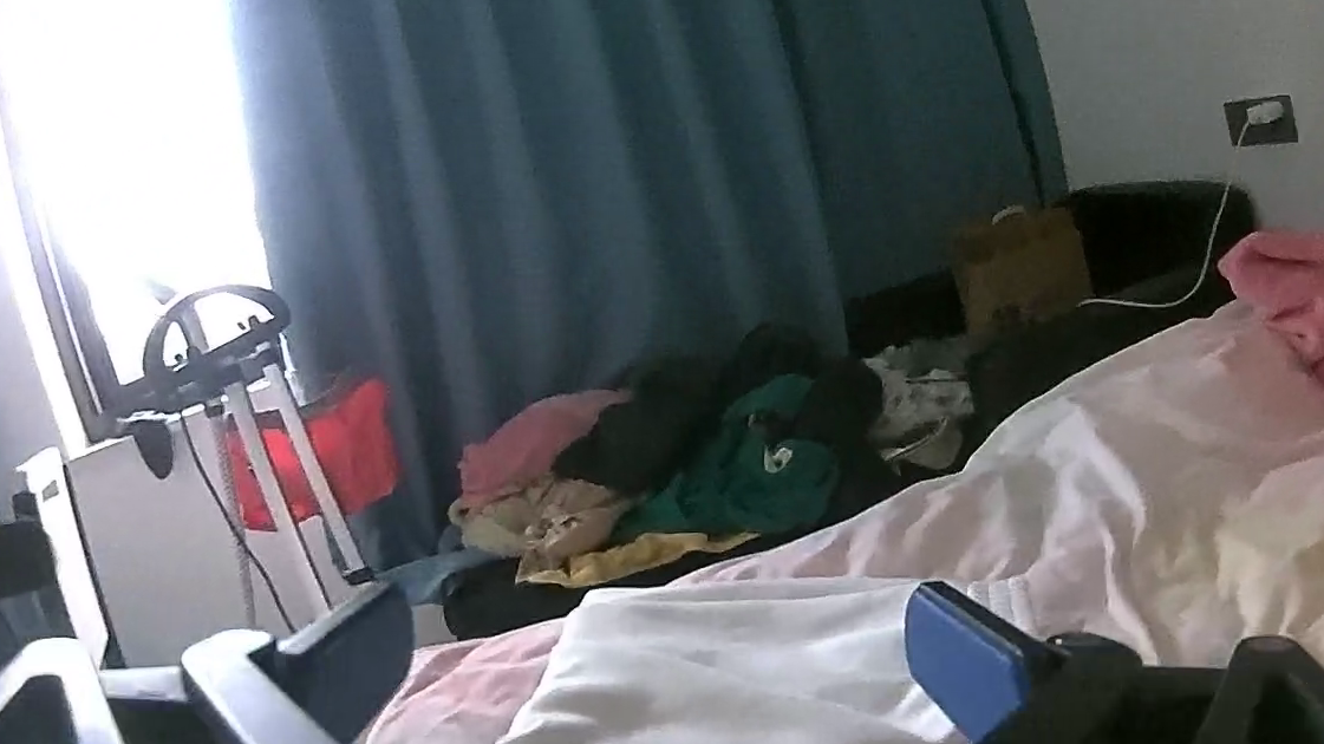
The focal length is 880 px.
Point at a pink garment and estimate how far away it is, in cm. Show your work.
Location: (499, 465)
Opposite edges: (461, 489), (613, 390)
Apparent span = √((613 − 461)² + (489 − 390)²) = 181 px
Actual span ≈ 35.4 cm
Distance from the camera = focal length × actual span ÷ apparent span = 880 × 35.4 ÷ 181 = 172.1 cm
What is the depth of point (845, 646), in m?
0.55
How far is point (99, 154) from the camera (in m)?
1.79
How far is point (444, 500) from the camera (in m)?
1.76
